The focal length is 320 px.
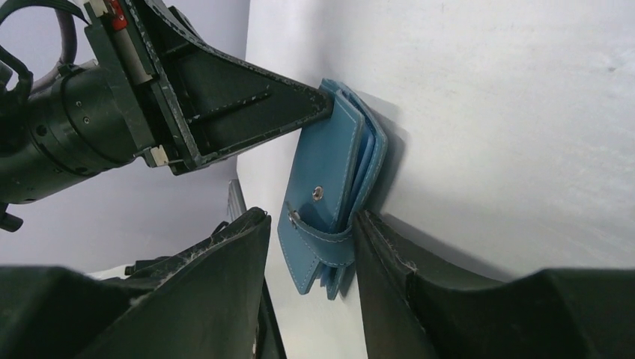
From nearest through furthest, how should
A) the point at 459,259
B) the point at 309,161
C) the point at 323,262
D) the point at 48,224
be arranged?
1. the point at 459,259
2. the point at 323,262
3. the point at 309,161
4. the point at 48,224

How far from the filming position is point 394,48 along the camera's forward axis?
0.471 ft

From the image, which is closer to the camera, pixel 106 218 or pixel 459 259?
pixel 459 259

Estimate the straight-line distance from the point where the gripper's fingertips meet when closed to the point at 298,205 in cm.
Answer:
5.5

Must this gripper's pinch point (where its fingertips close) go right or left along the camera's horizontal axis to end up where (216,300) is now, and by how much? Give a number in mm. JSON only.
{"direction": "left", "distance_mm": 20}

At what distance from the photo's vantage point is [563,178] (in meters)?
0.078

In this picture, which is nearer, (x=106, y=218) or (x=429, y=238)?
(x=429, y=238)

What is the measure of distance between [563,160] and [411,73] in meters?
0.071

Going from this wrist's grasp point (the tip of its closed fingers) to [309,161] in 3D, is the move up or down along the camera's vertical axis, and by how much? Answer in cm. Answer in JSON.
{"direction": "up", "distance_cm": 2.9}

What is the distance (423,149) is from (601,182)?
6.0 cm

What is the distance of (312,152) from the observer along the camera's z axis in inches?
7.67

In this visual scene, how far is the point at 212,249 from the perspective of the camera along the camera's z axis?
0.093 metres

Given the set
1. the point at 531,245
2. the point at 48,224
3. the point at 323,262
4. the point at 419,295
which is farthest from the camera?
the point at 48,224

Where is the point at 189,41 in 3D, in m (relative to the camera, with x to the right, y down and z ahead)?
(-0.068, -0.074, 0.173)

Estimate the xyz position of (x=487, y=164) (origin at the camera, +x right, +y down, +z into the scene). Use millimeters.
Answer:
(52, -4, 98)

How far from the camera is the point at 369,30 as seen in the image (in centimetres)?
16.4

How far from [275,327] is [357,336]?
0.189 metres

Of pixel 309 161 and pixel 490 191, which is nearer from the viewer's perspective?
pixel 490 191

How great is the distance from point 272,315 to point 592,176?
33.5 centimetres

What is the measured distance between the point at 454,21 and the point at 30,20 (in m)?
0.652

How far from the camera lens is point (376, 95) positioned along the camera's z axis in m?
0.158

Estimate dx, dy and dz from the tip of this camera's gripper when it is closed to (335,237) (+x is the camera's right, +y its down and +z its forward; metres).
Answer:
(0.013, 0.011, 0.009)

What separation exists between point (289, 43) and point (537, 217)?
271 mm

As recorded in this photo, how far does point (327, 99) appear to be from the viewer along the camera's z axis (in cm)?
18.3

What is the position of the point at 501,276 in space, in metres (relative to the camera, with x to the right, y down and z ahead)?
(0.054, 0.028, 0.093)

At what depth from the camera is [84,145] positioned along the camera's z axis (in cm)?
18.4

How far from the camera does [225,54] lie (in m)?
0.177
